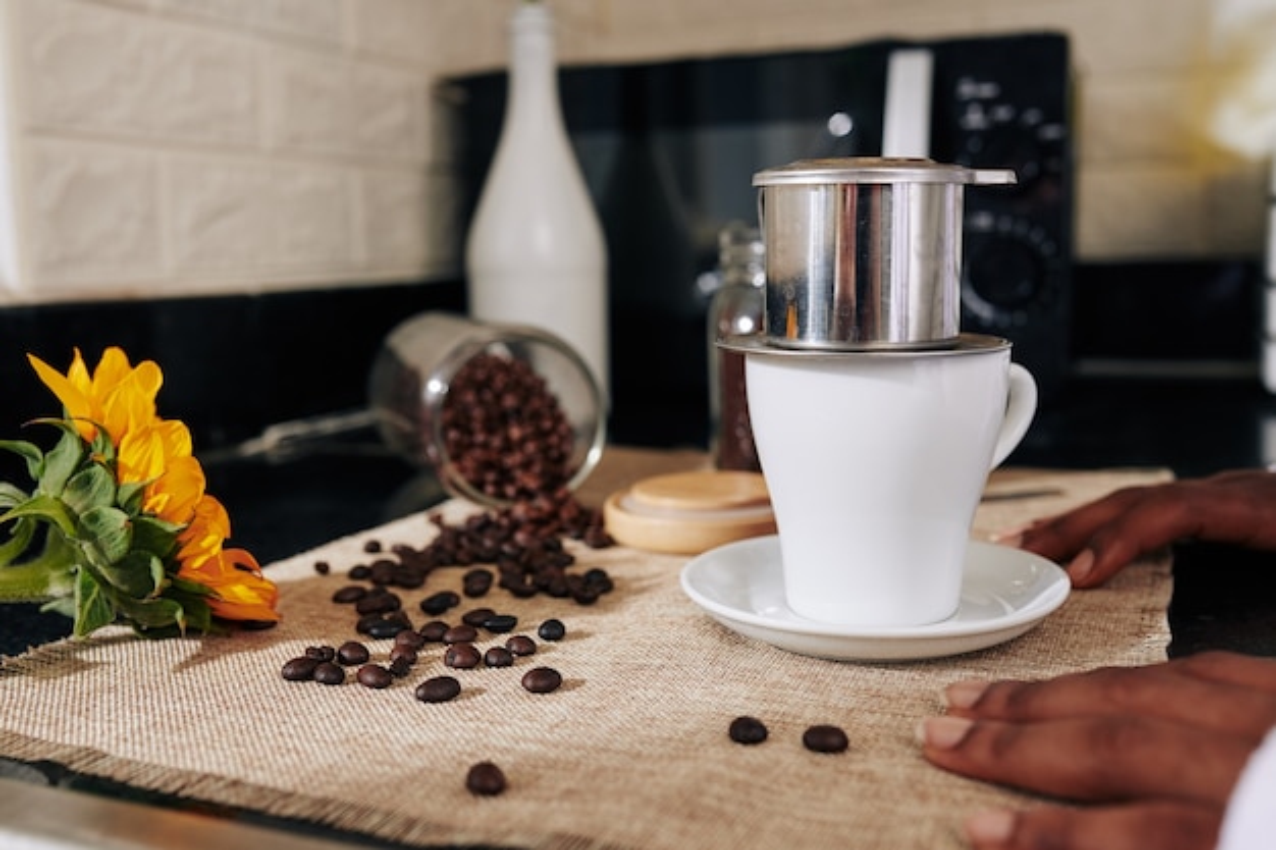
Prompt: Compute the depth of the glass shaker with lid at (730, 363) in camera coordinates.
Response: about 107.8 centimeters

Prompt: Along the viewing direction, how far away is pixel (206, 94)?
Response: about 122.5 centimeters

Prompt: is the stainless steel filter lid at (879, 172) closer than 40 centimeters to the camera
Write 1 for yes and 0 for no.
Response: 0

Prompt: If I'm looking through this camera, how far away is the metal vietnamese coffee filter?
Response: about 73.9 centimeters

